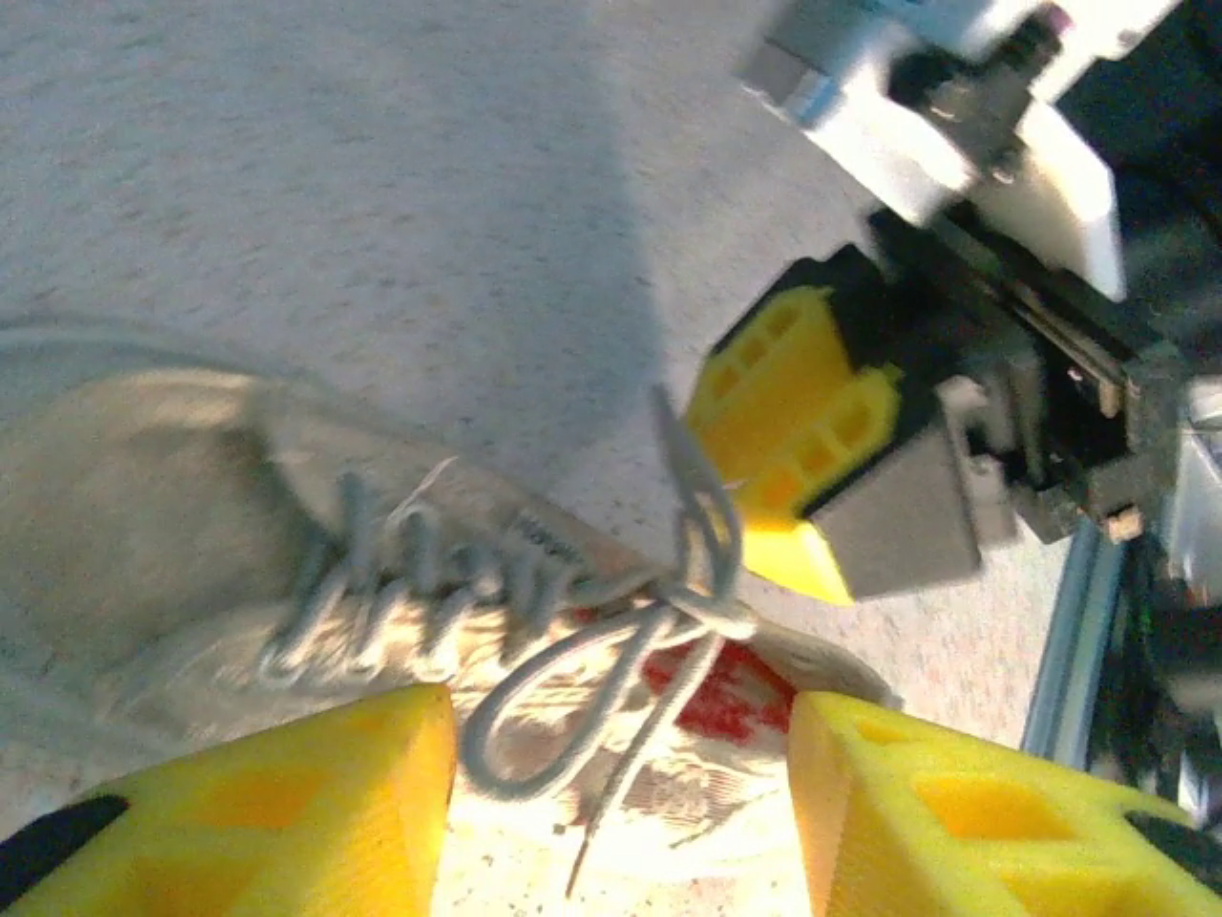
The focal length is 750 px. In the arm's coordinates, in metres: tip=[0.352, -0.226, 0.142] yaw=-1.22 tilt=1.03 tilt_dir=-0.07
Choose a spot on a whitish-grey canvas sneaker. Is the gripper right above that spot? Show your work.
Whitish-grey canvas sneaker: pixel (239, 553)
Spot straight below the gripper: (341, 760)
Error right in the image ≈ -0.038 m
Error up in the image ≈ 0.038 m
Image right, in the arm's axes = (cos(yaw), sin(yaw)) = (cos(-1.22), sin(-1.22)) = (0.344, -0.939)
Image up, in the arm's axes = (-sin(yaw), cos(yaw)) = (0.939, 0.344)
Move = error right × image right + error up × image up = -0.038 × (0.344, -0.939) + 0.038 × (0.939, 0.344) = (0.023, 0.049) m
Target = tip + move = (0.352, -0.226) + (0.023, 0.049) = (0.375, -0.177) m
Distance to move = √(0.023² + 0.049²) = 0.054 m
Lined up (within 0.02 m)? 0.054 ≥ 0.02, so no
